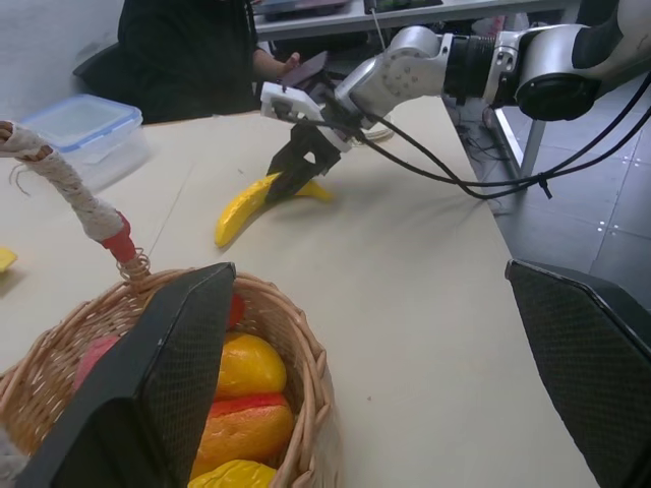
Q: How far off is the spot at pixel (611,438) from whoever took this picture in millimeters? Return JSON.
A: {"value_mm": 66}
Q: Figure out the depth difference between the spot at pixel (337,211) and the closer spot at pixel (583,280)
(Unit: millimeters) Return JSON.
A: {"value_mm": 372}
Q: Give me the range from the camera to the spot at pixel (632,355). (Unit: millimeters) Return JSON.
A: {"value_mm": 62}
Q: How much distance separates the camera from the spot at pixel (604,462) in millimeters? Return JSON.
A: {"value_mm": 68}
